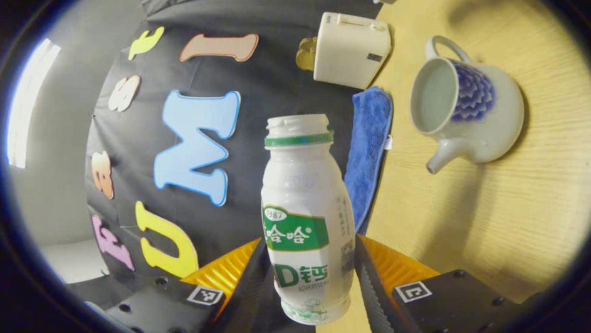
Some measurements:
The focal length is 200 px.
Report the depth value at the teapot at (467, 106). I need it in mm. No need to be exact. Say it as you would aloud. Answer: seventy-two millimetres
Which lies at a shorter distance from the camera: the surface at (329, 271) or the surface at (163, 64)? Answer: the surface at (329, 271)
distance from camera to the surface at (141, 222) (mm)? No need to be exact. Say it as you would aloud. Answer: six hundred forty-seven millimetres
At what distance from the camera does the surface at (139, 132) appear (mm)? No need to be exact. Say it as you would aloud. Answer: six hundred twenty-six millimetres
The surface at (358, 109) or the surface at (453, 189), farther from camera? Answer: the surface at (358, 109)
